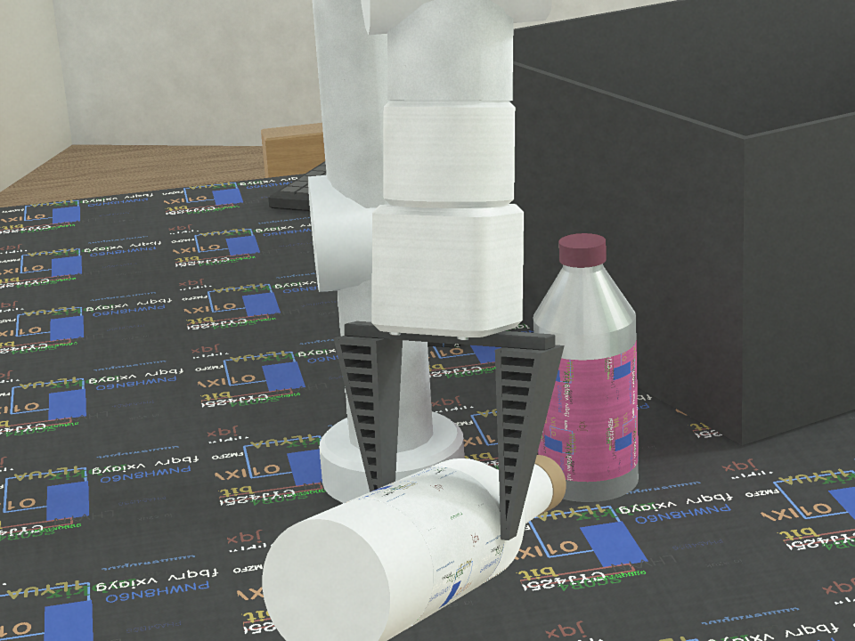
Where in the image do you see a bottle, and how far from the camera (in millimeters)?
[590, 376], 1108 millimeters

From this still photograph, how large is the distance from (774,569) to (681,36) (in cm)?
65.9

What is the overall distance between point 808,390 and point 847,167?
16.0 centimetres

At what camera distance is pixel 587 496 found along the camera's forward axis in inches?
44.88

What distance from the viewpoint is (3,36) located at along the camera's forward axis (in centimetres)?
474.0

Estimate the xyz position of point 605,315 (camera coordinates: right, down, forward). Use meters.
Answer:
(0.113, -0.003, 1.102)

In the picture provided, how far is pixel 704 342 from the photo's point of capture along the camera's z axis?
1.213 meters

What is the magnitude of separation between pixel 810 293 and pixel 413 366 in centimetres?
28.3

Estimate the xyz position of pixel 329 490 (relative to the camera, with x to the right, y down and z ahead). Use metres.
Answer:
(-0.066, 0.115, 1.162)

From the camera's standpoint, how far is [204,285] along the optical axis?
158.1cm

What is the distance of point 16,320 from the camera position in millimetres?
1523

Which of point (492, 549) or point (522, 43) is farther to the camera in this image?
point (522, 43)

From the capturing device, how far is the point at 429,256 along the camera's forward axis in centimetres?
76.8

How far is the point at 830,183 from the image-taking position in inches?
46.04

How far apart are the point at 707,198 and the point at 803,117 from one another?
532 millimetres

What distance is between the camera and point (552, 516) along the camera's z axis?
1125 millimetres

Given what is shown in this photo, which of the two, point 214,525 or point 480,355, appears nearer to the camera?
point 214,525

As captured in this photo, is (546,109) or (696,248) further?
(546,109)
